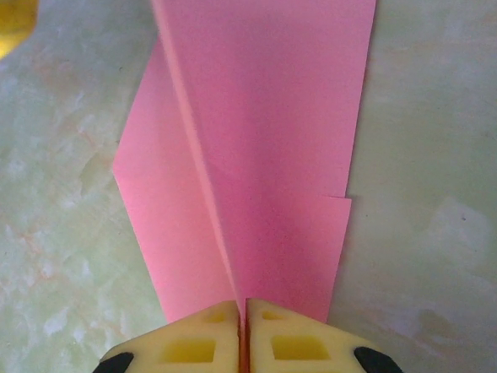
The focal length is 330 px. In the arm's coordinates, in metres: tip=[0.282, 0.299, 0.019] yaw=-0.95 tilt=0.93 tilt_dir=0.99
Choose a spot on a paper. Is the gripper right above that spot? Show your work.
Paper: at (248, 135)
Spot straight below the gripper: (253, 316)
Error right in the picture ≈ 0.001 m
Error up in the picture ≈ 0.062 m
Picture right, in the arm's axes = (cos(yaw), sin(yaw)) = (cos(-0.95), sin(-0.95)) = (0.582, -0.813)
Picture up, in the arm's axes = (-sin(yaw), cos(yaw)) = (0.813, 0.582)
Move = error right · picture right + error up · picture up = 0.001 · (0.582, -0.813) + 0.062 · (0.813, 0.582) = (0.051, 0.035) m
Goal = tip + move = (0.282, 0.299) + (0.051, 0.035) = (0.333, 0.334) m
Length of the move = √(0.051² + 0.035²) = 0.062 m
Lined up (within 0.02 m)? 0.062 ≥ 0.02, so no
